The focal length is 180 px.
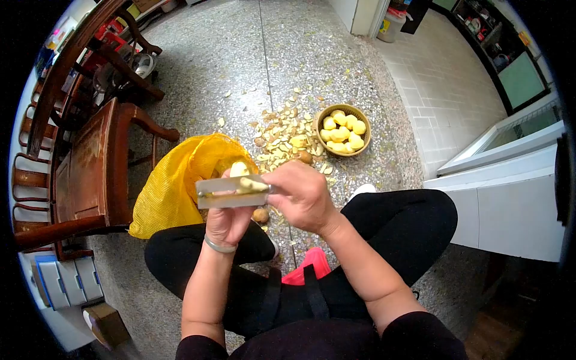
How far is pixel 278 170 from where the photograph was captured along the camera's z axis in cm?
24.9

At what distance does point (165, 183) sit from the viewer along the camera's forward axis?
1.465 ft

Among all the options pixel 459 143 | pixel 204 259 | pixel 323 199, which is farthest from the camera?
pixel 459 143

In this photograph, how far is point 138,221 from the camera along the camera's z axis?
387 mm

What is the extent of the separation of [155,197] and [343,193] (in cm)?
64.9

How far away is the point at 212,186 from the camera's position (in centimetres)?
20.2

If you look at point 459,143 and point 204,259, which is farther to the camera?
point 459,143

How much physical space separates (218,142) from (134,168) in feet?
1.948

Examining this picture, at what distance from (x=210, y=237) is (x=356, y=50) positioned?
1.062 metres

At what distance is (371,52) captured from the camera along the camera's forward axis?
30.19 inches

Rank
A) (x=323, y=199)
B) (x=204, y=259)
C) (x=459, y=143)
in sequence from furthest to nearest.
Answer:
(x=459, y=143), (x=204, y=259), (x=323, y=199)

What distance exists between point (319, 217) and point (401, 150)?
0.660 metres

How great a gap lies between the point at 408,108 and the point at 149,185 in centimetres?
114.4

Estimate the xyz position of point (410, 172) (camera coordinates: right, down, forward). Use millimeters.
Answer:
(520, -32, 676)

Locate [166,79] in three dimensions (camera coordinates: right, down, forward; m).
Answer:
(-0.771, -0.625, 0.823)

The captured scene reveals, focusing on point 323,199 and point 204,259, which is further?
point 204,259

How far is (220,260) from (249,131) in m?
0.577

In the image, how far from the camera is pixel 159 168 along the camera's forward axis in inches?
18.50

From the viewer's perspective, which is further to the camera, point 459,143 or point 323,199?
point 459,143

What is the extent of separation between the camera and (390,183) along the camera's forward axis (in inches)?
26.52

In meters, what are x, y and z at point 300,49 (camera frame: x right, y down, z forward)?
(0.055, -0.680, 0.782)

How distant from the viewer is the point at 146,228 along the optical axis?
391 mm

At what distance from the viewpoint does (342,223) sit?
0.862ft
